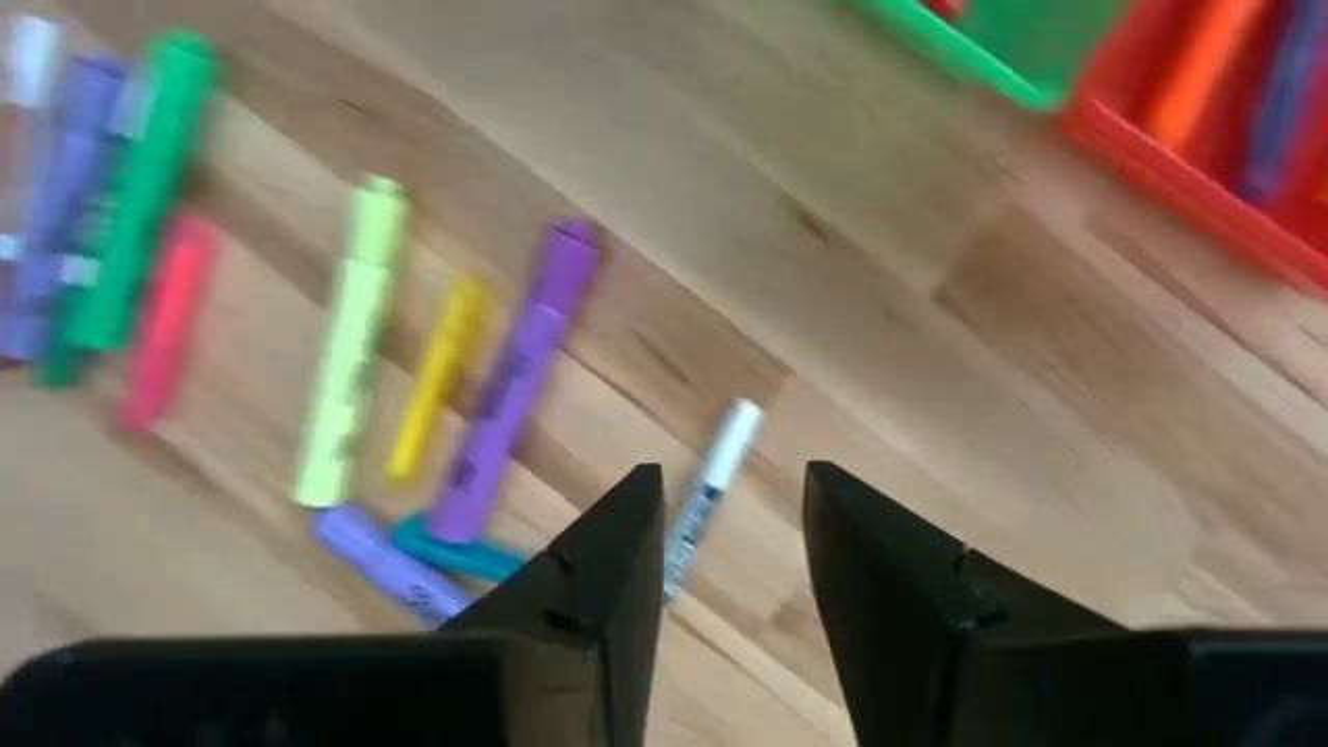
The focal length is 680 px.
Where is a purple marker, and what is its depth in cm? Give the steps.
Pixel: (509, 393)
Opposite edges: (446, 540), (585, 221)
Span in the image = √((585 − 446)² + (540 − 221)²) = 348 px
Real span ≈ 12.3 cm
Depth = focal length × real span ÷ span in the image = 680 × 12.3 ÷ 348 = 24.0 cm
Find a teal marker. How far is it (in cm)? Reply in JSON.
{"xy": [181, 61], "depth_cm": 22.9}
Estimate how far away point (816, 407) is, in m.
0.23
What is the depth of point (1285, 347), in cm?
20.1
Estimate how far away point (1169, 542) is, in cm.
21.6
